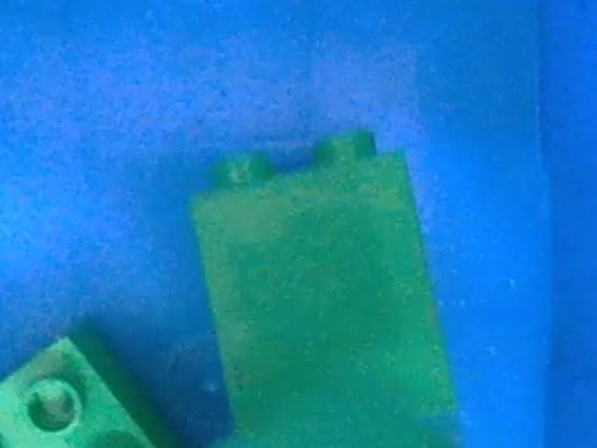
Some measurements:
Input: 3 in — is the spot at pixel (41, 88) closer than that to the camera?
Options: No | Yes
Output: No
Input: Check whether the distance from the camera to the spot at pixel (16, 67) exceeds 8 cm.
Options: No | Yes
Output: Yes
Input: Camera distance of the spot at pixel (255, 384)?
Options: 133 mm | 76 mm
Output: 133 mm
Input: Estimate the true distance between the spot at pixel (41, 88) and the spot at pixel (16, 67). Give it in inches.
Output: 0.2 in
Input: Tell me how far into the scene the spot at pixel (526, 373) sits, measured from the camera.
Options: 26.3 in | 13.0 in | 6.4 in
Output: 6.4 in
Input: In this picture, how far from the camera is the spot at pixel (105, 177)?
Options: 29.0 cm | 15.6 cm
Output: 15.6 cm
